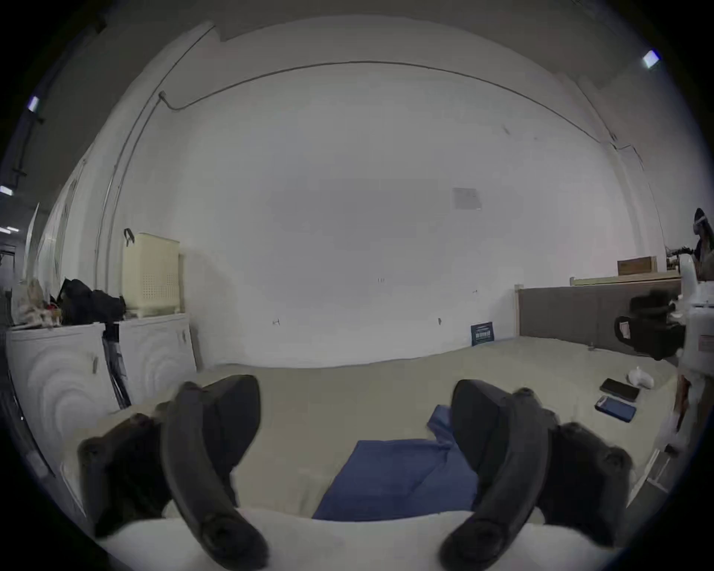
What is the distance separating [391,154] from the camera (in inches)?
48.91

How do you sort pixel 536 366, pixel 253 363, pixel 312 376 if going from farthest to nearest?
pixel 253 363
pixel 312 376
pixel 536 366

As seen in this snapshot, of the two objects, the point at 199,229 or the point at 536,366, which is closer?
the point at 536,366

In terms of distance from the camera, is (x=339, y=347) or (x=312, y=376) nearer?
(x=312, y=376)

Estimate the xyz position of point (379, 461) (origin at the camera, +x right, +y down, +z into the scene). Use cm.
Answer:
(4.8, 38.6, 36.1)

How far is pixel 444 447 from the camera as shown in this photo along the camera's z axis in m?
0.37

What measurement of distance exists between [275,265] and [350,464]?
3.580ft

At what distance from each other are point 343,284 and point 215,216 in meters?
1.01

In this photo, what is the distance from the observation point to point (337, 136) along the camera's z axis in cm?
123.1

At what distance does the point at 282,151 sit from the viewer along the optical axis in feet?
3.98

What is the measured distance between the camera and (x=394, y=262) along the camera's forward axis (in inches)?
47.69

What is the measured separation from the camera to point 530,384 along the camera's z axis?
52.6 cm

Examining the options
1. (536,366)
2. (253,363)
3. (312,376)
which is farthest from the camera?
(253,363)

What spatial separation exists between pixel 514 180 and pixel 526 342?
1.29 m

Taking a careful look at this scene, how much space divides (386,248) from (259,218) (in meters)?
0.82

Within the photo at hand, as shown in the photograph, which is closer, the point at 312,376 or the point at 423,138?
the point at 312,376

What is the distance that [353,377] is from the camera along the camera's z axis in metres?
0.91

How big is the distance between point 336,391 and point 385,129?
1651 millimetres

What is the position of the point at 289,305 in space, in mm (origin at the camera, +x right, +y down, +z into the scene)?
(-392, 110, 1183)

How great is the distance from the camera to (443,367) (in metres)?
0.91

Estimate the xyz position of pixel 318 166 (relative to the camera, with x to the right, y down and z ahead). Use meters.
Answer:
(-0.256, -0.779, 1.218)

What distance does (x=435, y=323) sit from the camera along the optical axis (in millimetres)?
1201

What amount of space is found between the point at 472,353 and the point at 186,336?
5.516ft
